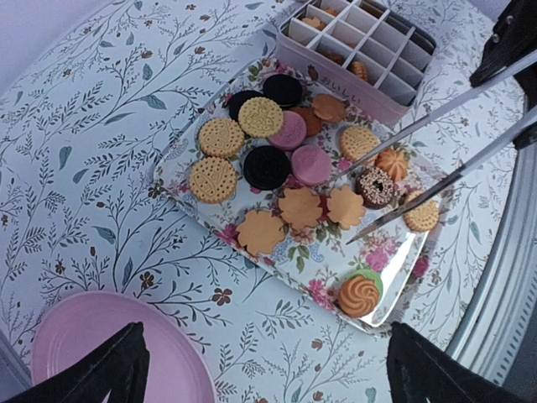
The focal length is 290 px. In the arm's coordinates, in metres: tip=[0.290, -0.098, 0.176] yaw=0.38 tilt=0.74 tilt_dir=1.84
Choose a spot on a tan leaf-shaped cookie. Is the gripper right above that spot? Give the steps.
Tan leaf-shaped cookie: at (260, 231)
Where the gripper would land: (249, 304)
Gap right in the picture ≈ 0.008 m
Gap up in the picture ≈ 0.069 m
Picture right, in the arm's axes = (cos(yaw), sin(yaw)) = (cos(0.38), sin(0.38)) = (0.929, 0.371)
Picture up, in the arm's axes = (-sin(yaw), cos(yaw)) = (-0.371, 0.929)
Move = gap right · picture right + gap up · picture up = 0.008 · (0.929, 0.371) + 0.069 · (-0.371, 0.929) = (-0.018, 0.067) m
Target = tip + move = (0.290, -0.098) + (-0.018, 0.067) = (0.272, -0.031) m
Distance to move = √((-0.018)² + 0.067²) = 0.069 m
Lined up (within 0.02 m)? 0.069 ≥ 0.02, so no
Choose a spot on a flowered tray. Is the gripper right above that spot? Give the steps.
Flowered tray: at (314, 260)
Where the gripper would land: (249, 304)
Gap right in the picture ≈ 0.062 m
Gap up in the picture ≈ 0.043 m
Picture right, in the arm's axes = (cos(yaw), sin(yaw)) = (cos(0.38), sin(0.38)) = (0.929, 0.371)
Picture up, in the arm's axes = (-sin(yaw), cos(yaw)) = (-0.371, 0.929)
Move = gap right · picture right + gap up · picture up = 0.062 · (0.929, 0.371) + 0.043 · (-0.371, 0.929) = (0.042, 0.063) m
Target = tip + move = (0.290, -0.098) + (0.042, 0.063) = (0.332, -0.035) m
Distance to move = √(0.042² + 0.063²) = 0.076 m
Lined up (within 0.02 m)? 0.076 ≥ 0.02, so no
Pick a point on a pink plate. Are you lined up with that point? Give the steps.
Pink plate: at (86, 318)
Where the gripper would land: (249, 304)
Gap right in the picture ≈ -0.162 m
Gap up in the picture ≈ -0.026 m
Picture right, in the arm's axes = (cos(yaw), sin(yaw)) = (cos(0.38), sin(0.38)) = (0.929, 0.371)
Picture up, in the arm's axes = (-sin(yaw), cos(yaw)) = (-0.371, 0.929)
Move = gap right · picture right + gap up · picture up = -0.162 · (0.929, 0.371) + (-0.026) · (-0.371, 0.929) = (-0.141, -0.084) m
Target = tip + move = (0.290, -0.098) + (-0.141, -0.084) = (0.149, -0.182) m
Distance to move = √((-0.141)² + (-0.084)²) = 0.164 m
Lined up (within 0.02 m)? 0.164 ≥ 0.02, so no
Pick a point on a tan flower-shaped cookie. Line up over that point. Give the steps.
Tan flower-shaped cookie: at (300, 210)
Where the gripper would land: (249, 304)
Gap right in the picture ≈ 0.047 m
Gap up in the picture ≈ 0.090 m
Picture right, in the arm's axes = (cos(yaw), sin(yaw)) = (cos(0.38), sin(0.38)) = (0.929, 0.371)
Picture up, in the arm's axes = (-sin(yaw), cos(yaw)) = (-0.371, 0.929)
Move = gap right · picture right + gap up · picture up = 0.047 · (0.929, 0.371) + 0.090 · (-0.371, 0.929) = (0.010, 0.101) m
Target = tip + move = (0.290, -0.098) + (0.010, 0.101) = (0.300, 0.003) m
Distance to move = √(0.010² + 0.101²) = 0.101 m
Lined up before the move (within 0.02 m)? 0.101 ≥ 0.02, so no
